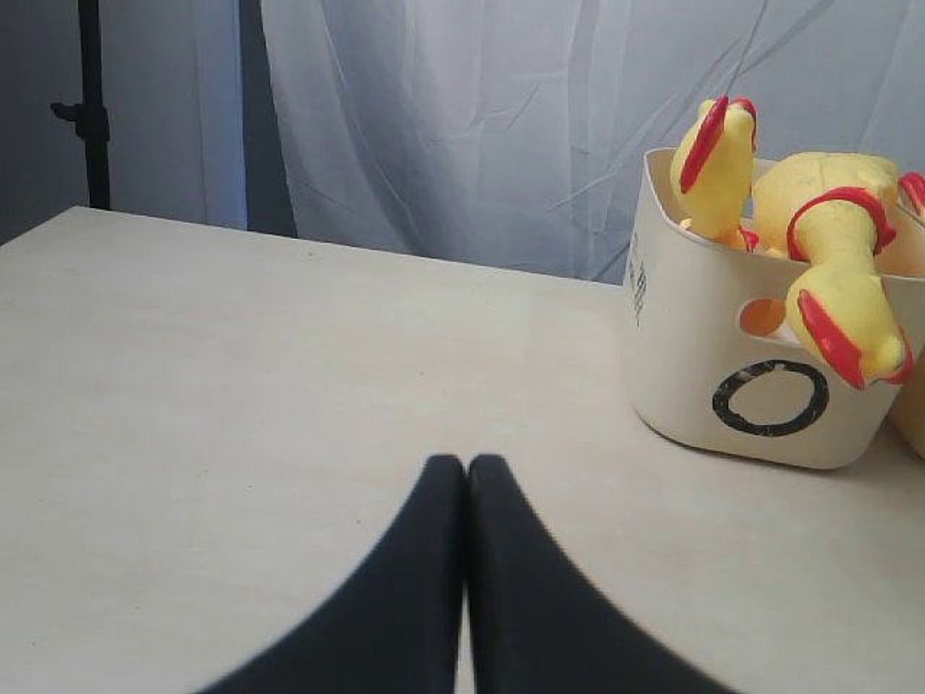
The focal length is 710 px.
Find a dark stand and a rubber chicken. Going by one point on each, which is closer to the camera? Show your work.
Dark stand: at (88, 116), depth ~ 76.3 cm
Rubber chicken: at (714, 158), depth ~ 33.3 cm
Compare the depths: 33.3 < 76.3
Closer: rubber chicken
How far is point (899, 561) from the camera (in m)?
0.40
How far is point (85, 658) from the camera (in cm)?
29.6
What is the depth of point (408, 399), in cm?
48.5
